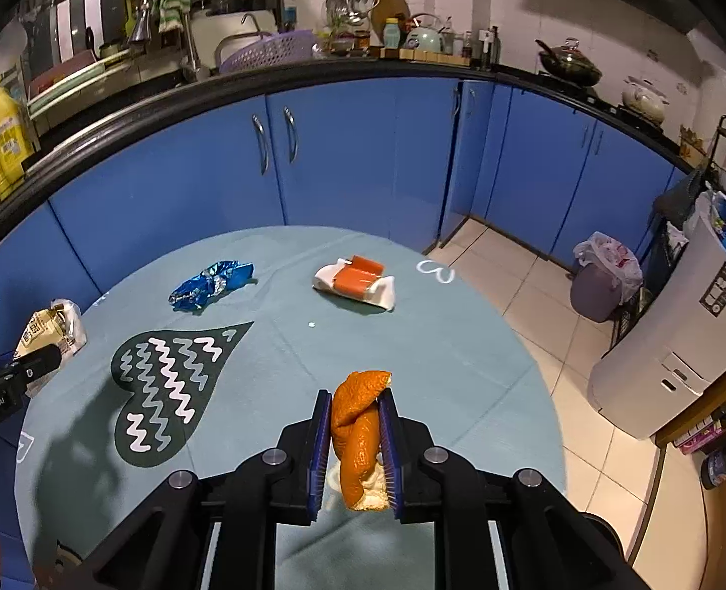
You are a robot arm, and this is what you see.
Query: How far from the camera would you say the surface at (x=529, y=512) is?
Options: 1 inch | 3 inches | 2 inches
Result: 2 inches
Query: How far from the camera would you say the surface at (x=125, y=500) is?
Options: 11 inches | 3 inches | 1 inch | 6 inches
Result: 6 inches
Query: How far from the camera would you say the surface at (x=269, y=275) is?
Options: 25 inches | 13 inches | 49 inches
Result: 13 inches
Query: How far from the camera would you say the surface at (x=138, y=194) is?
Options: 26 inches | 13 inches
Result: 13 inches
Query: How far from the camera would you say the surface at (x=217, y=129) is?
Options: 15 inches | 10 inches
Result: 15 inches
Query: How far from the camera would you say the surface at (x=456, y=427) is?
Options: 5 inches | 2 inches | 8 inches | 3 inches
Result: 8 inches
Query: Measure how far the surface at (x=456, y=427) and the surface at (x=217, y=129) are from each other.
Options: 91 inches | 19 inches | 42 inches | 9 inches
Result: 19 inches
